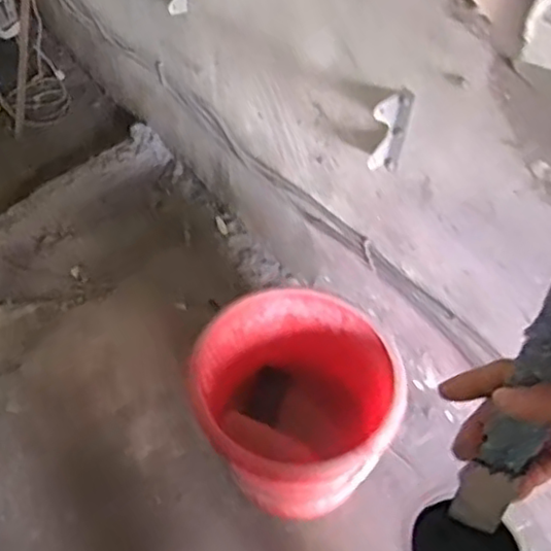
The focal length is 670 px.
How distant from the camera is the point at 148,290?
5.830 feet

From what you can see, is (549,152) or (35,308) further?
(35,308)

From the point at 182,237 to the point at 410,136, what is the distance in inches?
35.93

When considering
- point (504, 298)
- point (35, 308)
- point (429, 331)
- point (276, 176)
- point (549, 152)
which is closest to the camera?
point (549, 152)

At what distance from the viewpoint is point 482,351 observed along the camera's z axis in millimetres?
1251

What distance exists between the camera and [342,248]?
58.38 inches

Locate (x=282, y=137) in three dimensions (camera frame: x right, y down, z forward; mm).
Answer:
(11, -307, 1477)

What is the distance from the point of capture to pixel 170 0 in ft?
5.076

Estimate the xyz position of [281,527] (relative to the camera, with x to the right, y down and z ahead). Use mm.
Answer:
(6, 517, 1408)

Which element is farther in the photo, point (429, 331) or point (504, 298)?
point (429, 331)

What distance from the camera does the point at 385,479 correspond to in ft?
4.894

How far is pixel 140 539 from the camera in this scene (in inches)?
53.75

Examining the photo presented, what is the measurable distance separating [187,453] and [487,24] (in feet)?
3.424

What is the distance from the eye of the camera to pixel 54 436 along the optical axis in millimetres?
1534

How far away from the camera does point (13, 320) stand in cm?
176.1

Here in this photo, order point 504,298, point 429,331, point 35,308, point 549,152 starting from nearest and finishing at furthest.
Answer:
point 549,152, point 504,298, point 429,331, point 35,308

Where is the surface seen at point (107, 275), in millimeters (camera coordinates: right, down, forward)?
(-484, -1, 1868)

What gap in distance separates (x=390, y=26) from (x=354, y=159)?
31.4 cm

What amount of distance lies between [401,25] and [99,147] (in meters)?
1.480

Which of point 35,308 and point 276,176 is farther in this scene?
point 35,308

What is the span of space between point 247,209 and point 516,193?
913mm

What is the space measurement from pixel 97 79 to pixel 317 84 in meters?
1.372

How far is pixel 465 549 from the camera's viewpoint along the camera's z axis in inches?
18.23
